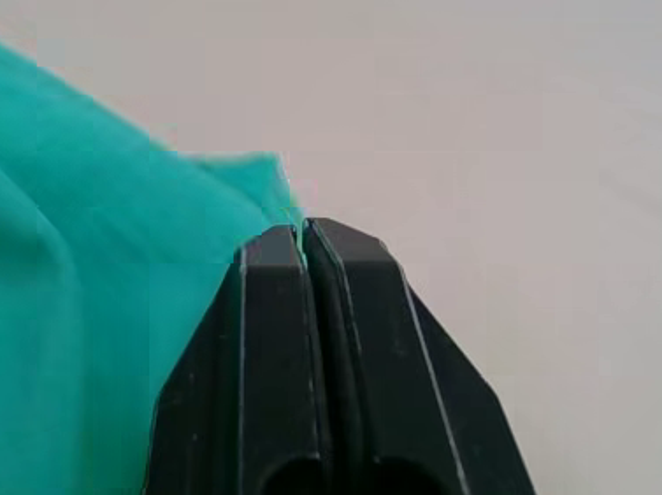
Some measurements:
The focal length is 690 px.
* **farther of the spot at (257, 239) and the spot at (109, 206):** The spot at (109, 206).
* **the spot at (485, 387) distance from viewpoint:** 66 mm.
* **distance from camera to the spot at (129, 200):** 126 mm.
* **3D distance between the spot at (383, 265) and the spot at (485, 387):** 17 mm.
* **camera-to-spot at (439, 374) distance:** 66 mm.
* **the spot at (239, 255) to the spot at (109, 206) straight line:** 57 mm.
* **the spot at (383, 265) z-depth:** 76 mm.
